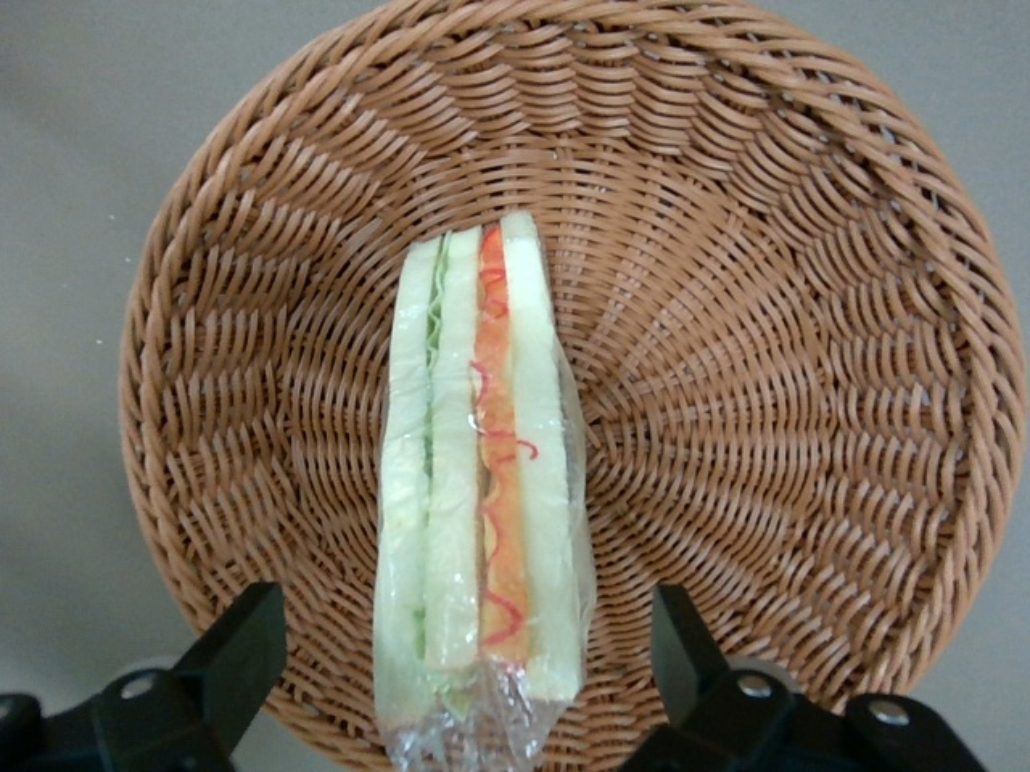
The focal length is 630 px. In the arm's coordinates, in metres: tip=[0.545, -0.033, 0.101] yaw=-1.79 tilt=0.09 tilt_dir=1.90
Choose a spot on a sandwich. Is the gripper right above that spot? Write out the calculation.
Sandwich: at (482, 481)
Where the gripper would land: (473, 594)
Gap right in the image: about 0.003 m
Gap up in the image: about 0.029 m
Image right, in the arm's axes = (cos(yaw), sin(yaw)) = (cos(-1.79), sin(-1.79)) = (-0.217, -0.976)
Image up, in the arm's axes = (-sin(yaw), cos(yaw)) = (0.976, -0.217)
Move = gap right * image right + gap up * image up = 0.003 * (-0.217, -0.976) + 0.029 * (0.976, -0.217) = (0.028, -0.009) m
New position = tip + move = (0.545, -0.033) + (0.028, -0.009) = (0.573, -0.042) m
Length of the move = sqrt(0.028^2 + (-0.009)^2) = 0.029 m
Lined up (within 0.02 m)? 0.029 >= 0.02, so no
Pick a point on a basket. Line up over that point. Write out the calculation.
Basket: at (771, 322)
Where the gripper would land: (473, 594)
Gap right in the image: about 0.099 m
Gap up in the image: about 0.063 m
Image right, in the arm's axes = (cos(yaw), sin(yaw)) = (cos(-1.79), sin(-1.79)) = (-0.217, -0.976)
Image up, in the arm's axes = (-sin(yaw), cos(yaw)) = (0.976, -0.217)
Move = gap right * image right + gap up * image up = 0.099 * (-0.217, -0.976) + 0.063 * (0.976, -0.217) = (0.040, -0.110) m
New position = tip + move = (0.545, -0.033) + (0.040, -0.110) = (0.585, -0.143) m
Length of the move = sqrt(0.040^2 + (-0.110)^2) = 0.117 m
Lined up already (within 0.02 m)? 0.117 >= 0.02, so no
